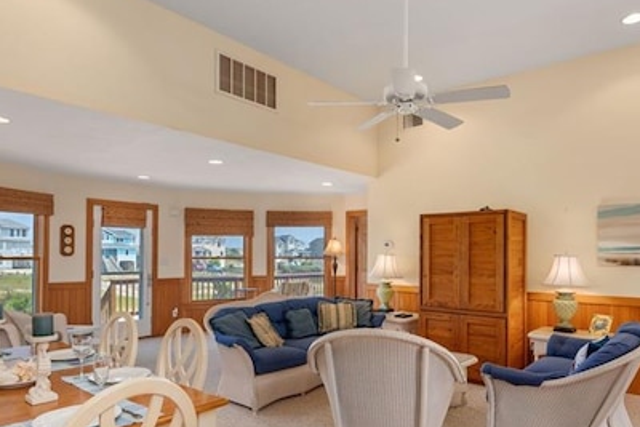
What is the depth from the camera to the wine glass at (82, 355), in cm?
215.4
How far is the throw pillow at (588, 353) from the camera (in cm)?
294.2
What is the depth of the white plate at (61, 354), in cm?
261.9
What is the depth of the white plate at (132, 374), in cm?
224.2
